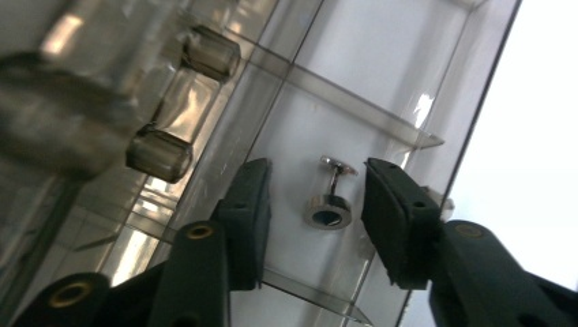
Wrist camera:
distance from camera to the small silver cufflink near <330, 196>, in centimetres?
Its depth is about 9.3 cm.
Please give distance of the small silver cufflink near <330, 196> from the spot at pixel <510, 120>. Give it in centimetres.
The distance is about 10.5 cm.
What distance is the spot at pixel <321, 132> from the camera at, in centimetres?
12.1 cm from the camera.
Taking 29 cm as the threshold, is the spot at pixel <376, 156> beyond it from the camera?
No.
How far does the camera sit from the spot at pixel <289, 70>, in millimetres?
Somewhere near 121 mm.
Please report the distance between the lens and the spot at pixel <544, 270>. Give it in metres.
The spot at pixel <544, 270> sits about 0.133 m away.
